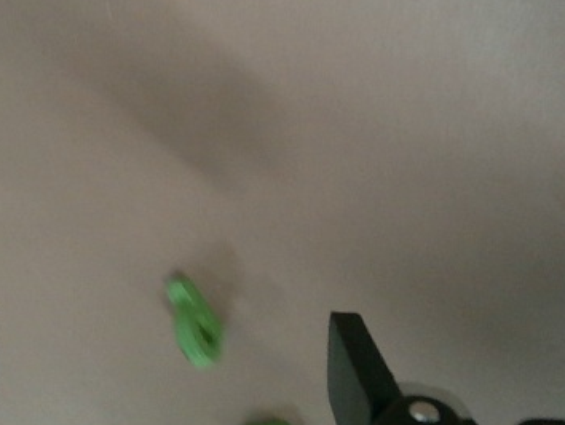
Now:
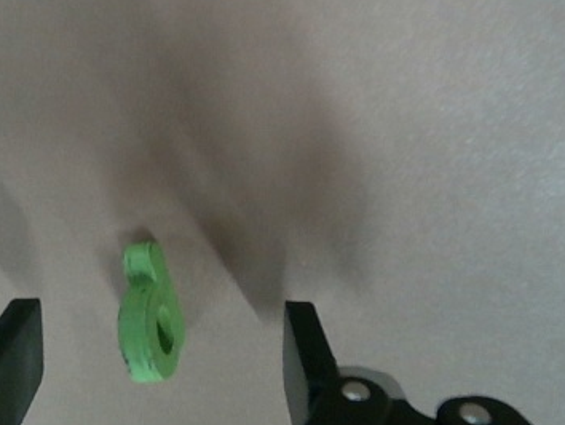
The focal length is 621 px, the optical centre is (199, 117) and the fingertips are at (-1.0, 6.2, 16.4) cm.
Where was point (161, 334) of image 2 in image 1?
[204, 333]
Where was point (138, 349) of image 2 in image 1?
[190, 345]
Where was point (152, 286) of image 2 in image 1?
[190, 304]
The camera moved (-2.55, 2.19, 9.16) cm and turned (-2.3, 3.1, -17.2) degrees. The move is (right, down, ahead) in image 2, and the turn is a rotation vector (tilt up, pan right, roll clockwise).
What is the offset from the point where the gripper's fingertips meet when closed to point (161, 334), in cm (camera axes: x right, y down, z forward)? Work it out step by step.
Same point in image 1: (204, 333)
Lens distortion: small
Without the rotation = (204, 333) rotated by (2.3, -3.1, 17.2) degrees = (111, 293)
Disparity in x = 111 - 161 = -50 px
Pixels from centre = 111 - 199 = -88 px
Depth = (focal length × move right - pixels from centre × move ahead) / disparity = (621 × (-2.55) - (-88) × 9.16) / (-50) = (-1583.55 - (-806.08)) / (-50) = -777.47 / (-50) = 15.5 cm
Right of the camera = (x - centre x) × depth / focal length = (161 - 199) × 15.5 / 621 = -0.9 cm
Down from the camera = (y - centre y) × depth / focal length = (334 - 117) × 15.5 / 621 = 5.4 cm
Offset = (right, down, depth) - fingertips = (-0.9, 5.4, 15.5) - (-1.0, 6.2, 16.4) = (0.1, -0.8, -0.9) cm
Is that point where the fingertips would close? yes
